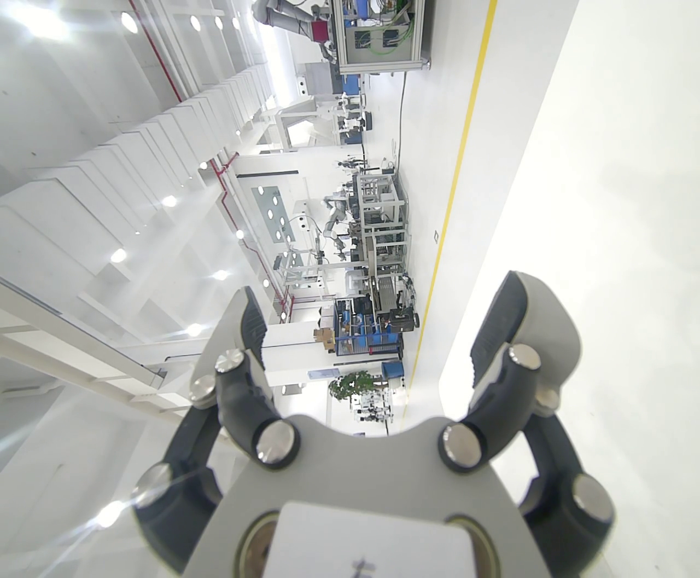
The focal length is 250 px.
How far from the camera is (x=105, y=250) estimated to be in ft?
7.520

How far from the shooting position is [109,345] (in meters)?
3.114

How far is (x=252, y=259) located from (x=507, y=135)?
6.077 meters

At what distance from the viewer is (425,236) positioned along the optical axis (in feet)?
10.818

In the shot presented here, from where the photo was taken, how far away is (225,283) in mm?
5138

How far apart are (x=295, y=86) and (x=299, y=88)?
6.53 inches

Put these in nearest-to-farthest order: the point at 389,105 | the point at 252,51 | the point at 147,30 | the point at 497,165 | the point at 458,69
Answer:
the point at 497,165, the point at 458,69, the point at 147,30, the point at 389,105, the point at 252,51

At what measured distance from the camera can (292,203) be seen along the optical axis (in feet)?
19.996

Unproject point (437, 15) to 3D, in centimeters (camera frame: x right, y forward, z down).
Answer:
(59.4, 217.2, -226.8)

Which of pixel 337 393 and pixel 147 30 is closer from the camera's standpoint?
pixel 147 30

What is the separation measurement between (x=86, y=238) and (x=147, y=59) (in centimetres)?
256.1

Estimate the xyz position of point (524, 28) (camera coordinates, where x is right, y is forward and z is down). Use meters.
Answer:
(0.763, 1.214, -1.201)

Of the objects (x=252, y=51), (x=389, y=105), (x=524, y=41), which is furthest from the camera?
(x=252, y=51)

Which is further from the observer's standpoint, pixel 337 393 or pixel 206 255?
pixel 337 393

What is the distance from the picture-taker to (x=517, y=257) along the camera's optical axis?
13.62 inches

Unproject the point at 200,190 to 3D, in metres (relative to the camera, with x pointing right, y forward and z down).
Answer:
(-3.100, 4.433, -1.454)

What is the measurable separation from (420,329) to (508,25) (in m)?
3.515

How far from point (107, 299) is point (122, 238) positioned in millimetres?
1129

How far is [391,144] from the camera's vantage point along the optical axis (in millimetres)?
4541

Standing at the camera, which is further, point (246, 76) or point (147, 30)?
point (246, 76)

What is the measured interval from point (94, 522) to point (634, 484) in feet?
18.729

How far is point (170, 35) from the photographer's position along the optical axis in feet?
9.988

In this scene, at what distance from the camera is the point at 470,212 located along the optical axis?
77.38 inches
